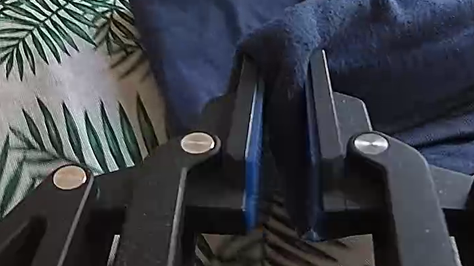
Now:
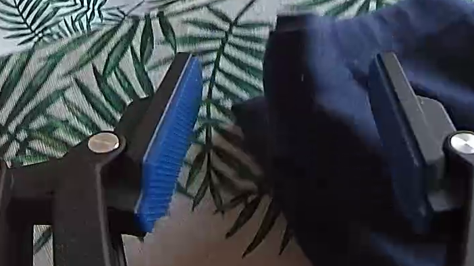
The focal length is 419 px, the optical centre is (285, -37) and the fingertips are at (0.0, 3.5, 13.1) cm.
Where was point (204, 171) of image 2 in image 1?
[105, 31]
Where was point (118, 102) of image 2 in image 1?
out of view
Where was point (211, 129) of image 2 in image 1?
[113, 11]
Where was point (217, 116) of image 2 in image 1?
[119, 5]
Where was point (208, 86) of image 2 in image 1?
out of view
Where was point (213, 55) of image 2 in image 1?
out of view
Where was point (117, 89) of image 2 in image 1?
out of view
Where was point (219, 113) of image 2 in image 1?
[120, 3]
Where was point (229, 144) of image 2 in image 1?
[124, 20]
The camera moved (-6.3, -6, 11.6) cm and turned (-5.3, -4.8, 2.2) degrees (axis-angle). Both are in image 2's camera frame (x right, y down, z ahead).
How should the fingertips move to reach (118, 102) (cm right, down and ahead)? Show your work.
Match in image 1: out of view, so can't triangulate
Estimated depth: about 16.8 cm
Right of the camera: about -7.4 cm
Down from the camera: about 6.2 cm
Offset = (right, down, depth) - fingertips = (-7.4, 6.2, 16.8) - (0.0, 3.5, 13.1) = (-7.4, 2.7, 3.7) cm
Between the fingers? no
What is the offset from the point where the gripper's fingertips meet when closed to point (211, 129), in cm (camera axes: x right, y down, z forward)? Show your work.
Match in image 1: (113, 11)
Lens distortion: significant, but it mostly cancels in the depth
Without the rotation = (113, 11) rotated by (5.3, 4.8, -2.2) degrees = (155, -23)
Disparity in y = -23 - 129 = -152 px
Pixels from centre = -23 - (-37) = 14 px
Depth = (focal length * move down - pixels from centre * move ahead) / disparity = (419 * (-6) - 14 * 11.6) / (-152) = (-2514 - 162.4) / (-152) = -2676.4 / (-152) = 17.6 cm
Right of the camera: about -3.4 cm
Down from the camera: about 7.5 cm
Offset = (right, down, depth) - fingertips = (-3.4, 7.5, 17.6) - (0.0, 3.5, 13.1) = (-3.4, 4.0, 4.5) cm
Between the fingers? no
